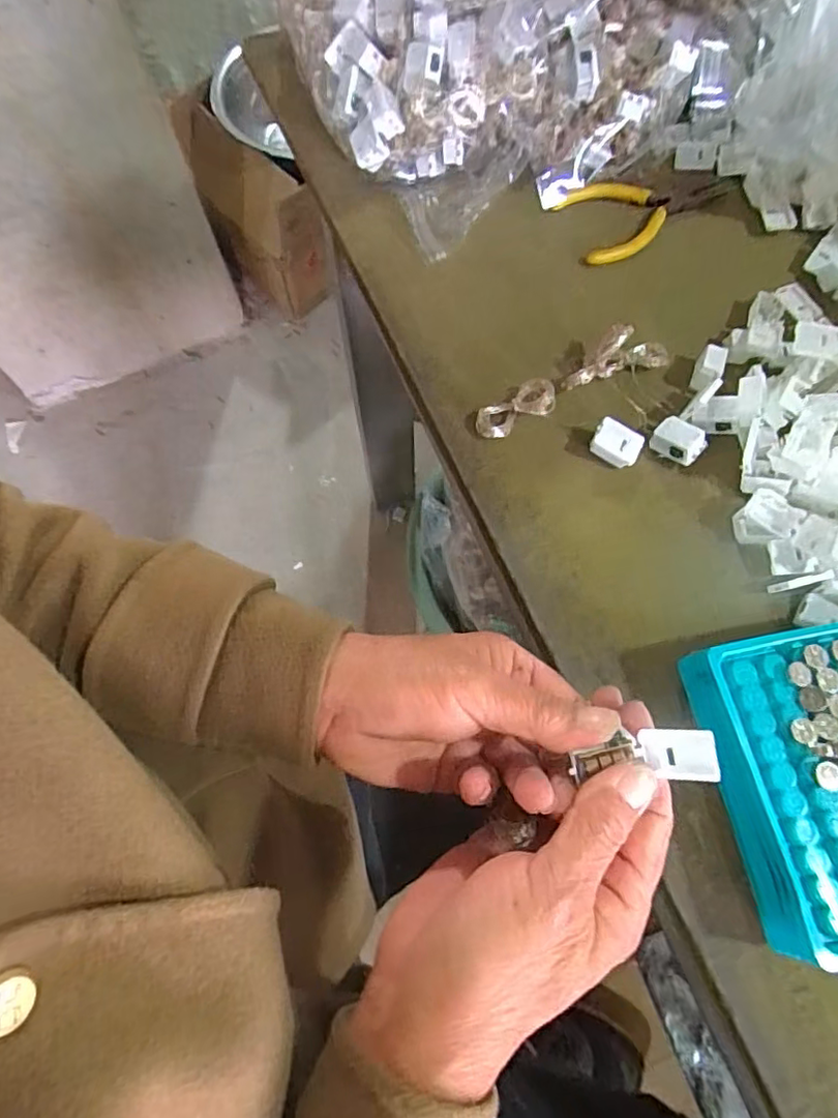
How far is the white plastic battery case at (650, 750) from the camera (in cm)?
23.3
